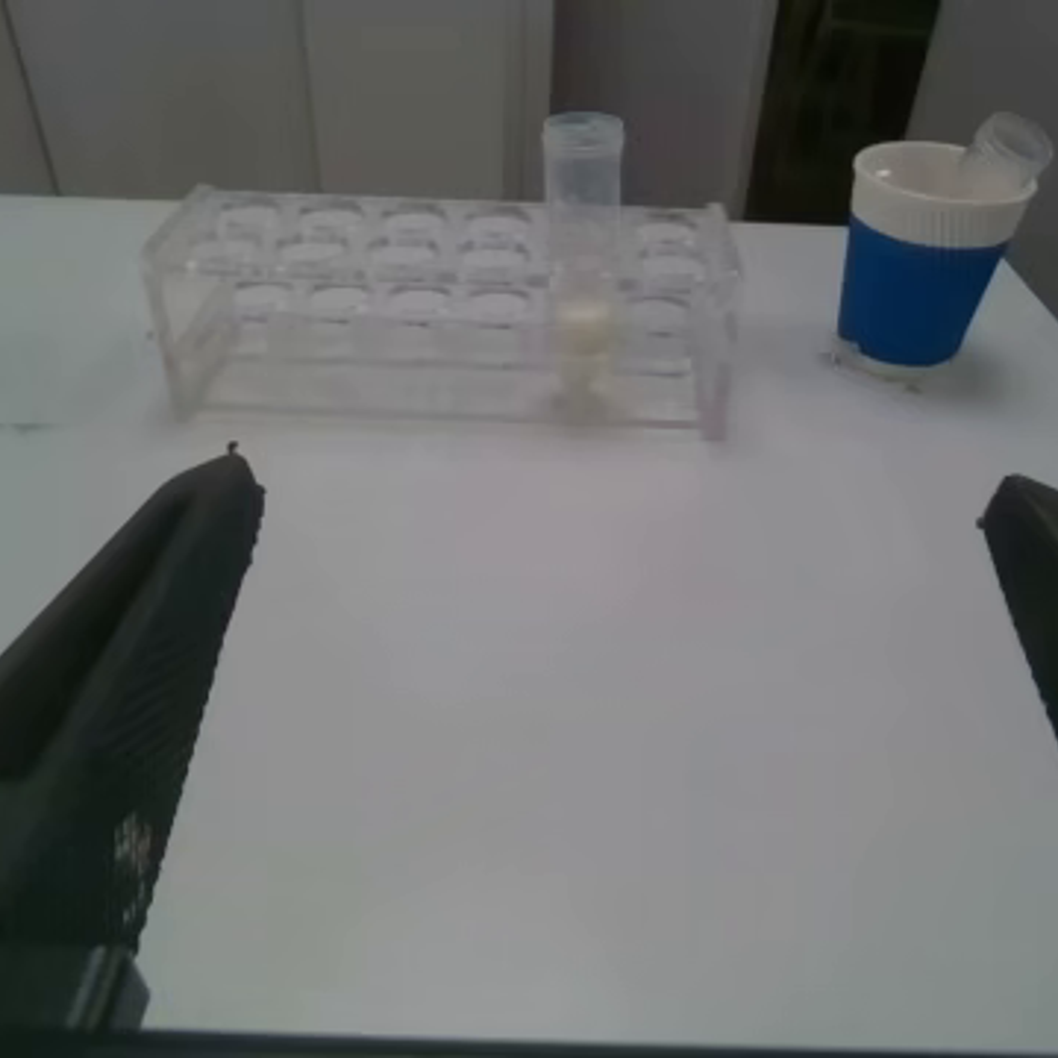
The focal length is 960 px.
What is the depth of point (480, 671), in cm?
30.8
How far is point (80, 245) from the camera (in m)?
0.545
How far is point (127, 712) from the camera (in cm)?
8.8
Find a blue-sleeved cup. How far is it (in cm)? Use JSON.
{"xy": [933, 218], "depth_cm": 40.0}
